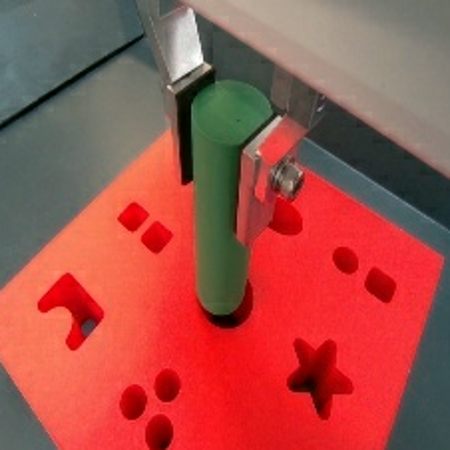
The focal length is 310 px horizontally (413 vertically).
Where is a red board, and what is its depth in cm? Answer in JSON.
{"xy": [160, 407], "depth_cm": 17.3}
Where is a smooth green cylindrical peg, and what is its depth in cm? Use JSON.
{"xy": [225, 116], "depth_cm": 12.4}
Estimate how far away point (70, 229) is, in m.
0.23
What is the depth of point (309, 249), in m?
0.22
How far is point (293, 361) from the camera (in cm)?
18.5
